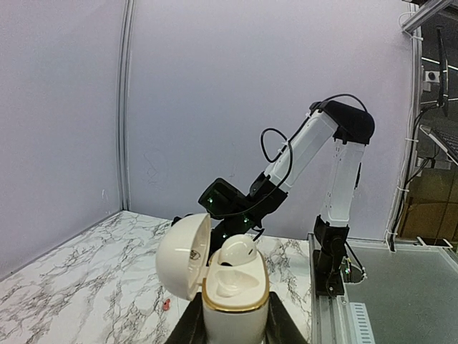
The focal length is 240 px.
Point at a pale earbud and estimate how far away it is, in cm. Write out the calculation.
Location: (239, 251)
Opposite edges: (220, 250), (256, 250)
Span in the image = 256 - 220 = 36 px
Physical span: about 1.5 cm
Distance = focal length * physical span / span in the image = 240 * 1.5 / 36 = 10.0 cm
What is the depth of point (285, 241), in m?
0.725
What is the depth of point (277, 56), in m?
0.676
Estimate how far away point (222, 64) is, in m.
0.725
